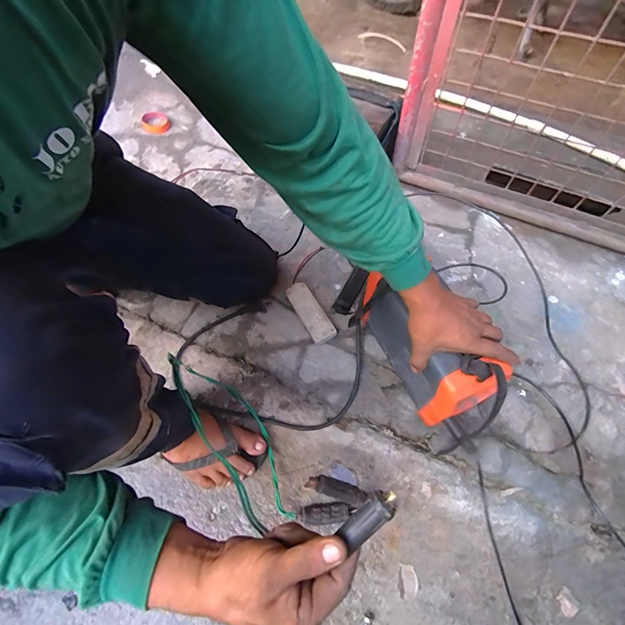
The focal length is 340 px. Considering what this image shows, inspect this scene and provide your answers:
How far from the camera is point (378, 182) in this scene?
0.363 meters

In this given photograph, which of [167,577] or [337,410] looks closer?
[167,577]

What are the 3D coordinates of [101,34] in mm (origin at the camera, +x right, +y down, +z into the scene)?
(-127, -168, 205)

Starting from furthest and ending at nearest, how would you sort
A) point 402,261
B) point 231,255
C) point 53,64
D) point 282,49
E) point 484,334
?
point 231,255 → point 484,334 → point 402,261 → point 282,49 → point 53,64

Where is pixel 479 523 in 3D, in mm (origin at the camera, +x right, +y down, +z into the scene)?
(267, 336, 541)

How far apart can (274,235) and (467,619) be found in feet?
2.568

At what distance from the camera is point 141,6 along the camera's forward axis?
0.670ft

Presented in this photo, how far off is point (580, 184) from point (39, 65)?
895 millimetres

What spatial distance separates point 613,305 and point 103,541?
93.5 centimetres

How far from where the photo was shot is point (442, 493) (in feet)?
1.825

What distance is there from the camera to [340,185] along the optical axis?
35.2 centimetres

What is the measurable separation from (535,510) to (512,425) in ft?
0.424

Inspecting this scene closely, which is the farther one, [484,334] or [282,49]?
[484,334]

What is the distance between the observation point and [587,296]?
71.9cm

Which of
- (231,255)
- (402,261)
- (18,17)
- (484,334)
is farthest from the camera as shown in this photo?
(231,255)

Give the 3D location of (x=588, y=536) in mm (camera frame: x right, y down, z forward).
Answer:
(432, 352, 530)

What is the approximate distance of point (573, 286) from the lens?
73.0 cm

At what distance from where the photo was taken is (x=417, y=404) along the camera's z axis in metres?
0.596

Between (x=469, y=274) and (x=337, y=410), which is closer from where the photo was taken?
(x=337, y=410)

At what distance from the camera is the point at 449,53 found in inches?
23.98

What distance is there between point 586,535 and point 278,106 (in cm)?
73.5

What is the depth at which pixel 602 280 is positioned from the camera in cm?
74.0

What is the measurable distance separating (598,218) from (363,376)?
2.077 ft
